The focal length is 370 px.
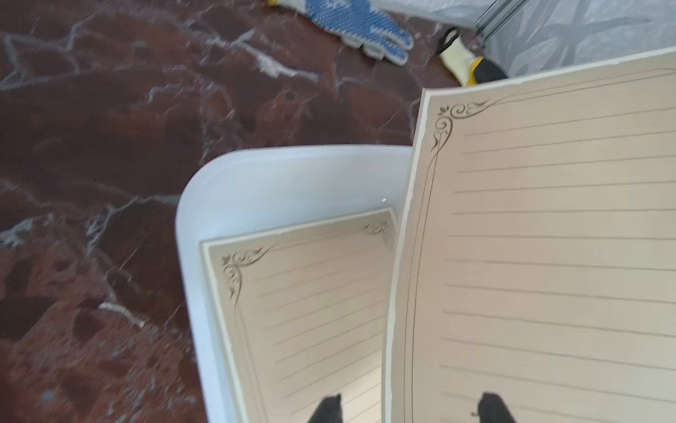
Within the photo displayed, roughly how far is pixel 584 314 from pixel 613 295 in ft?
0.05

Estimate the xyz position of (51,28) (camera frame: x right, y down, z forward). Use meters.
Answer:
(-0.203, -0.126, 0.318)

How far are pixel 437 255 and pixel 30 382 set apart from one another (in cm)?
23.2

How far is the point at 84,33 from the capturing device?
327 millimetres

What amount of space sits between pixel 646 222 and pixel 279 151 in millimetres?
227

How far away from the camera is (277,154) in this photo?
27.8 cm

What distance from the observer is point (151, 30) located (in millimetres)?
353

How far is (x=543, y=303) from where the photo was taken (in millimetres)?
159

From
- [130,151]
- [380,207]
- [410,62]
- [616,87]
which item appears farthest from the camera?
[410,62]

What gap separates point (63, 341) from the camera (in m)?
0.26

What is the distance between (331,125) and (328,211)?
0.10 metres

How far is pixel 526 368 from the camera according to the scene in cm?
15.8

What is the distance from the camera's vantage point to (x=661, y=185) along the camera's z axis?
5.58 inches

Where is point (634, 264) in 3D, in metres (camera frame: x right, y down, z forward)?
(0.129, 0.022, 0.142)

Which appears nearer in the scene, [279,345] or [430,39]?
[279,345]

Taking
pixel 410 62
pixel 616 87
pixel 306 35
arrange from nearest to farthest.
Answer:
pixel 616 87
pixel 306 35
pixel 410 62

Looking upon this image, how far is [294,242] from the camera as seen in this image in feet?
1.10

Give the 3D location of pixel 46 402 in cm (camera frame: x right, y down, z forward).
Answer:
(-15.5, 9.8, 24.4)

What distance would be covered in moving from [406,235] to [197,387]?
17.4 cm

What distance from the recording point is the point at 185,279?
225 mm

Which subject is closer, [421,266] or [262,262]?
[421,266]

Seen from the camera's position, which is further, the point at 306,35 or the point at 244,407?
the point at 306,35

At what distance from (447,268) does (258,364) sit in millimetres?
169
